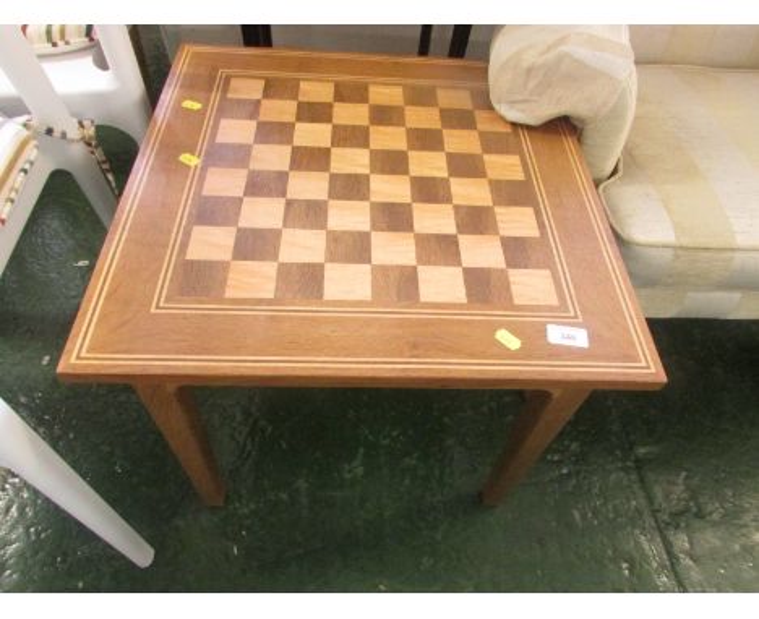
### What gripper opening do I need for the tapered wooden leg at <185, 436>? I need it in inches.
1.7 in

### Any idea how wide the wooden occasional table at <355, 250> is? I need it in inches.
22.3 in

